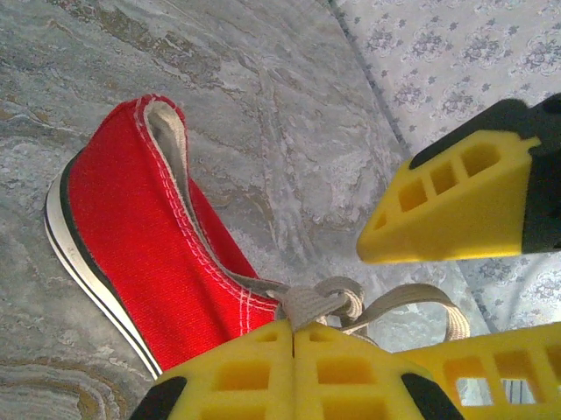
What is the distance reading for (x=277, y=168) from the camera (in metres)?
0.289

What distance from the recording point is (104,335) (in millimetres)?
148

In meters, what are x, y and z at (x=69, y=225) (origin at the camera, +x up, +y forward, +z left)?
(-0.006, 0.129, 0.082)

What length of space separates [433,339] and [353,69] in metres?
0.410

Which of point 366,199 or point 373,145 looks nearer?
point 366,199

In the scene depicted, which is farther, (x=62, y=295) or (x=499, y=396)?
(x=62, y=295)

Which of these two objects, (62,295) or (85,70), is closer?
(62,295)

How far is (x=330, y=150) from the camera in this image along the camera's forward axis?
37.5 cm

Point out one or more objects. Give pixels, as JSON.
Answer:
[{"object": "flat white lace", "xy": [326, 302]}]

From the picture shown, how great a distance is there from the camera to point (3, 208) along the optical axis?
0.138 meters

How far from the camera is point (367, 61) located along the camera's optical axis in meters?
0.658

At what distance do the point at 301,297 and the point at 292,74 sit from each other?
0.338 meters

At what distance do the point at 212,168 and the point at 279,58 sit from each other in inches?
7.81

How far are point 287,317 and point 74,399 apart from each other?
0.104 metres

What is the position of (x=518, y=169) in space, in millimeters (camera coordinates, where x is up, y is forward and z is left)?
(12, 96, -66)

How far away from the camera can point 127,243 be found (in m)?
0.126

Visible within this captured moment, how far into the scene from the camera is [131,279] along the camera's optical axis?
12.7 cm

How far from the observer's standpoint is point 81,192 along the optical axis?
128 mm
